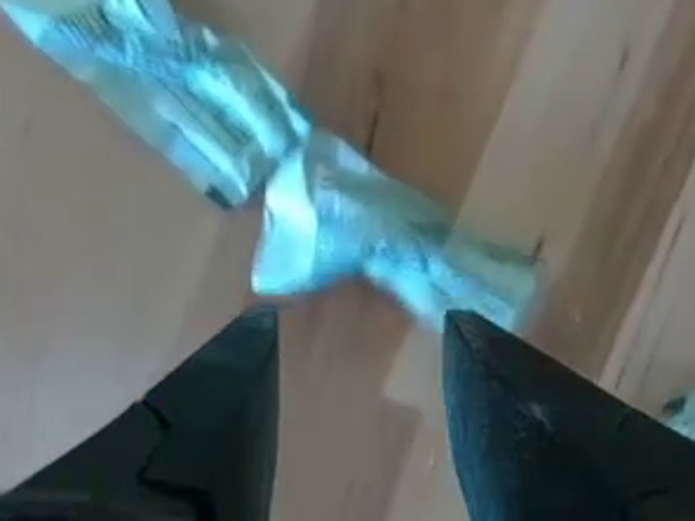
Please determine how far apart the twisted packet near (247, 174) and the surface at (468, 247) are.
I get 1.8 in.
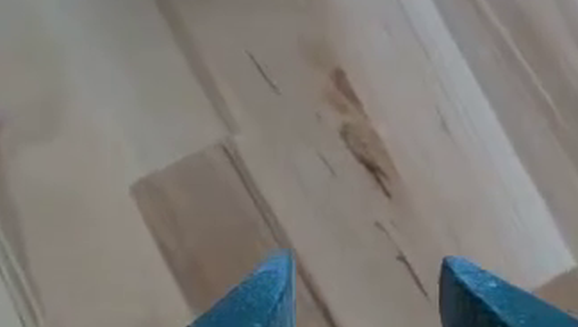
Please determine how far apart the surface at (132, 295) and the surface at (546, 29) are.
I get 7.2 in.
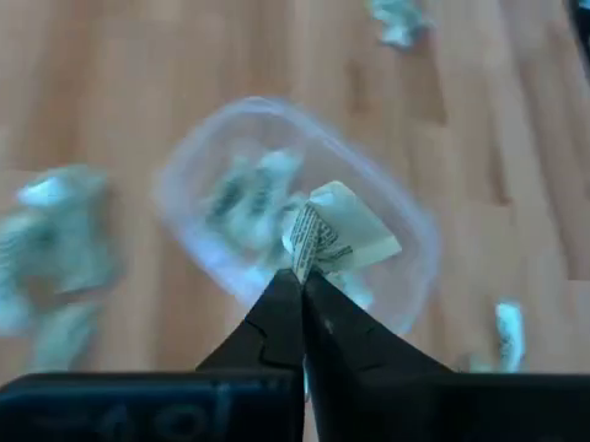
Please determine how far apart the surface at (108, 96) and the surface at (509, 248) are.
I get 11.6 in.
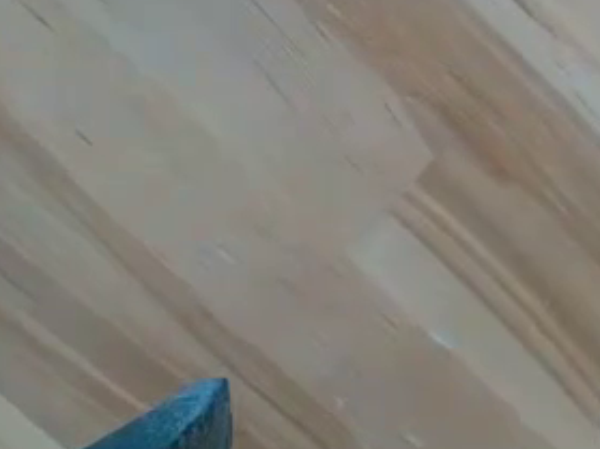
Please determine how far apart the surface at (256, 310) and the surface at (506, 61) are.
I get 3.9 in.
